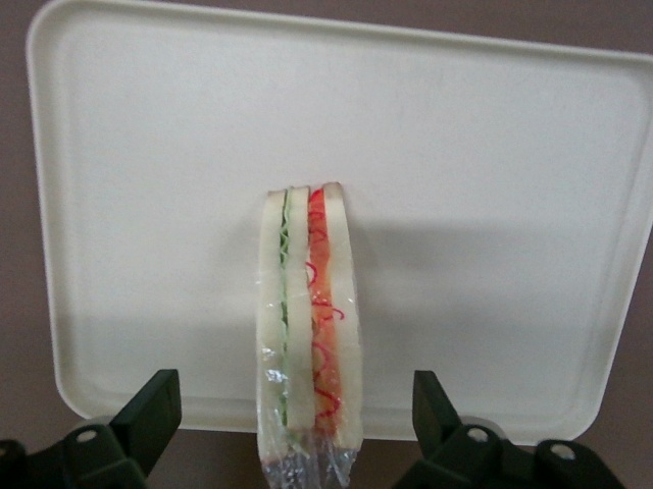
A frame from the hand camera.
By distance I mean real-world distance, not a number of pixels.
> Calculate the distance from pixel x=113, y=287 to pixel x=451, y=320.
They're about 22.7 centimeters apart.
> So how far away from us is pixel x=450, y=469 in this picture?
Its depth is about 8.8 centimeters.
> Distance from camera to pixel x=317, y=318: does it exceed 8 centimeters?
Yep
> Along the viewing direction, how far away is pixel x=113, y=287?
I'd say 25.8 centimeters.
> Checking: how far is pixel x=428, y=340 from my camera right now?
Depth: 27.5 centimeters.
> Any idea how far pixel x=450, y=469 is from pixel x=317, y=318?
roughly 9.9 centimeters
